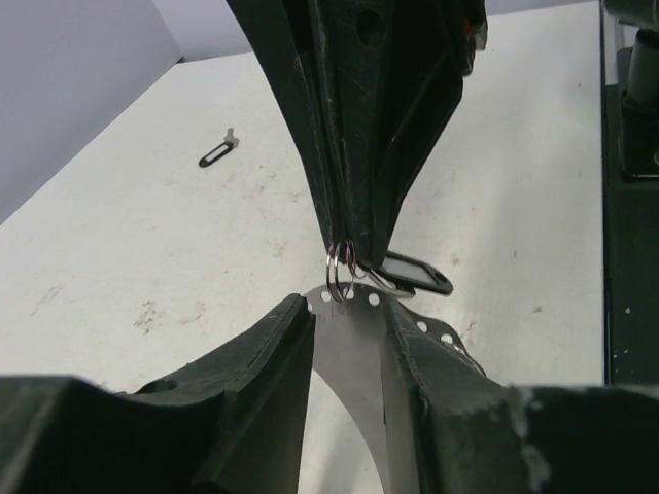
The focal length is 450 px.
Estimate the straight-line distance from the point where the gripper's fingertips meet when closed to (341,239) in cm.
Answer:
2.3

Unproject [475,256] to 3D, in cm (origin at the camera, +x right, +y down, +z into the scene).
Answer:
(10.8, 0.7, 32.5)

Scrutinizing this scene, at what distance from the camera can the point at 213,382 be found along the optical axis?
76 millimetres

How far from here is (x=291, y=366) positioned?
0.345ft

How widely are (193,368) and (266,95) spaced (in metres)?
0.598

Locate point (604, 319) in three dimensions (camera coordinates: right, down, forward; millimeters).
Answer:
(171, 45, 263)

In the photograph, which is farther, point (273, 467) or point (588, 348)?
point (588, 348)

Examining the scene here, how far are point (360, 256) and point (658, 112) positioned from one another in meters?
0.335

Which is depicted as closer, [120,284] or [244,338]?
[244,338]

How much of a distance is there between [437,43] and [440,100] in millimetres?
24

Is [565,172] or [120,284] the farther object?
[120,284]

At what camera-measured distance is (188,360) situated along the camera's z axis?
34.6cm

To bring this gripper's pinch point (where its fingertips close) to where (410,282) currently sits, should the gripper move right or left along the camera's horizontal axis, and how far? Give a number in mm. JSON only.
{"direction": "right", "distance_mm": 27}

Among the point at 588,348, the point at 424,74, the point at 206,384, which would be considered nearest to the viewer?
the point at 206,384

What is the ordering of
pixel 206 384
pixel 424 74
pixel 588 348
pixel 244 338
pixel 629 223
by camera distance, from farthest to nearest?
pixel 629 223
pixel 588 348
pixel 424 74
pixel 244 338
pixel 206 384

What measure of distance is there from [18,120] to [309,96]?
69.3 centimetres

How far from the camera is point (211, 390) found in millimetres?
70

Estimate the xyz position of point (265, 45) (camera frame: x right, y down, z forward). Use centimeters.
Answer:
(-1.9, -6.0, 13.4)

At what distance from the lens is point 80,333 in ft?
1.344

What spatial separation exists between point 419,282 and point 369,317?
2.8 cm

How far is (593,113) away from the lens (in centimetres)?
39.0

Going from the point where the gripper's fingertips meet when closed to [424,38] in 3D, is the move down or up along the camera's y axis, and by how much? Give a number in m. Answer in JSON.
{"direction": "up", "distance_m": 0.087}

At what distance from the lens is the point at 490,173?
380mm

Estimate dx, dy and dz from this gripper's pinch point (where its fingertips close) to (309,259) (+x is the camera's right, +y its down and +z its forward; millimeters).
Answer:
(-21, -8, 230)

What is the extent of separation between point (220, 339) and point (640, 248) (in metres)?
0.308

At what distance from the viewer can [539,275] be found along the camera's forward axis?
0.296 m

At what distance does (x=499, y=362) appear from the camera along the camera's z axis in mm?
265
